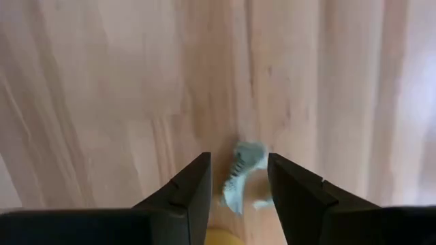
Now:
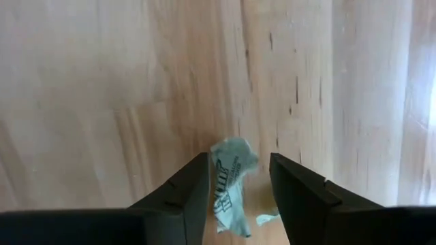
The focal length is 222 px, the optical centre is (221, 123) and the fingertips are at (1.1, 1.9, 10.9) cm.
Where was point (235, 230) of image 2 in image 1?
[237, 210]
